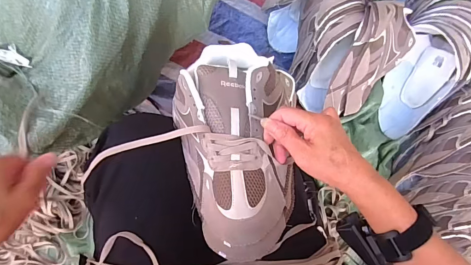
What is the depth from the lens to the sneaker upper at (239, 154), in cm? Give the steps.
Opposite edges: (238, 43), (238, 263)
Actual size parallel to the image plane ≈ 27.2 cm
Apparent size = 263 - 43 = 220 px
Focal length ≈ 330 px
Depth = focal length × actual size / apparent size = 330 × 27.2 / 220 = 40.8 cm
